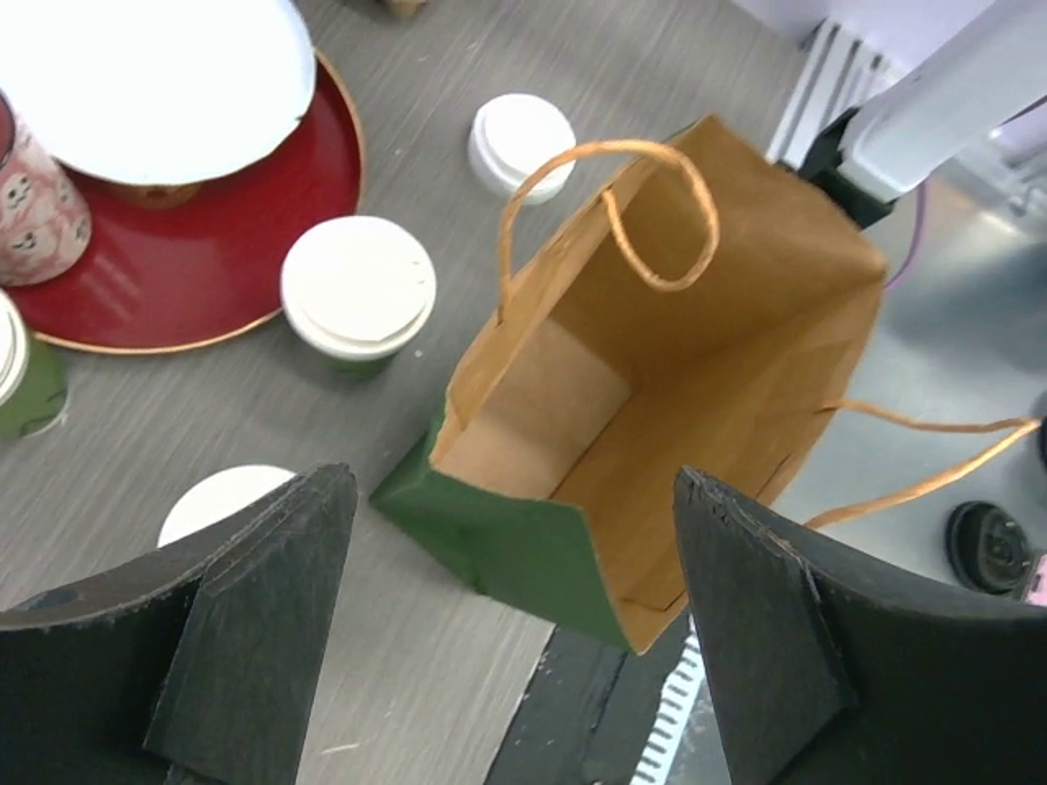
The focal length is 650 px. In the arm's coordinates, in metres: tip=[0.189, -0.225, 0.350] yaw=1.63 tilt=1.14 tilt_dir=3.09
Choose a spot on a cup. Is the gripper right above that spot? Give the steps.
Cup: pixel (35, 388)
Where the gripper would land: (397, 534)
Error right in the image ≈ -0.213 m
Error up in the image ≈ 0.075 m
Image right, in the arm's axes = (cos(yaw), sin(yaw)) = (cos(1.63), sin(1.63)) = (-0.059, 0.998)
Image up, in the arm's axes = (-sin(yaw), cos(yaw)) = (-0.998, -0.059)
Move = error right × image right + error up × image up = -0.213 × (-0.059, 0.998) + 0.075 × (-0.998, -0.059) = (-0.062, -0.217) m
New position = tip + move = (0.189, -0.225) + (-0.062, -0.217) = (0.127, -0.442) m
Length of the move = √((-0.062)² + (-0.217)²) = 0.226 m
Lined up (within 0.02 m)? 0.226 ≥ 0.02, so no
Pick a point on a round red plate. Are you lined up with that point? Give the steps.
Round red plate: pixel (184, 277)
Where the gripper would land: (397, 534)
Error right in the image ≈ -0.162 m
Error up in the image ≈ 0.178 m
Image right, in the arm's axes = (cos(yaw), sin(yaw)) = (cos(1.63), sin(1.63)) = (-0.059, 0.998)
Image up, in the arm's axes = (-sin(yaw), cos(yaw)) = (-0.998, -0.059)
Move = error right × image right + error up × image up = -0.162 × (-0.059, 0.998) + 0.178 × (-0.998, -0.059) = (-0.168, -0.172) m
New position = tip + move = (0.189, -0.225) + (-0.168, -0.172) = (0.021, -0.397) m
Length of the move = √((-0.168)² + (-0.172)²) = 0.240 m
Lined up (within 0.02 m)? 0.240 ≥ 0.02, so no
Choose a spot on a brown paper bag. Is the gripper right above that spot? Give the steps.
Brown paper bag: pixel (678, 331)
Where the gripper would land: (397, 534)
Error right in the image ≈ 0.169 m
Error up in the image ≈ 0.131 m
Image right, in the arm's axes = (cos(yaw), sin(yaw)) = (cos(1.63), sin(1.63)) = (-0.059, 0.998)
Image up, in the arm's axes = (-sin(yaw), cos(yaw)) = (-0.998, -0.059)
Move = error right × image right + error up × image up = 0.169 × (-0.059, 0.998) + 0.131 × (-0.998, -0.059) = (-0.141, 0.161) m
New position = tip + move = (0.189, -0.225) + (-0.141, 0.161) = (0.048, -0.064) m
Length of the move = √((-0.141)² + 0.161²) = 0.214 m
Lined up (within 0.02 m)? 0.214 ≥ 0.02, so no
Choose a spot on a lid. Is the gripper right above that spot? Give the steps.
Lid: pixel (226, 491)
Where the gripper would land: (397, 534)
Error right in the image ≈ -0.098 m
Error up in the image ≈ 0.016 m
Image right, in the arm's axes = (cos(yaw), sin(yaw)) = (cos(1.63), sin(1.63)) = (-0.059, 0.998)
Image up, in the arm's axes = (-sin(yaw), cos(yaw)) = (-0.998, -0.059)
Move = error right × image right + error up × image up = -0.098 × (-0.059, 0.998) + 0.016 × (-0.998, -0.059) = (-0.010, -0.099) m
New position = tip + move = (0.189, -0.225) + (-0.010, -0.099) = (0.179, -0.324) m
Length of the move = √((-0.010)² + (-0.099)²) = 0.100 m
Lined up (within 0.02 m)? 0.100 ≥ 0.02, so no
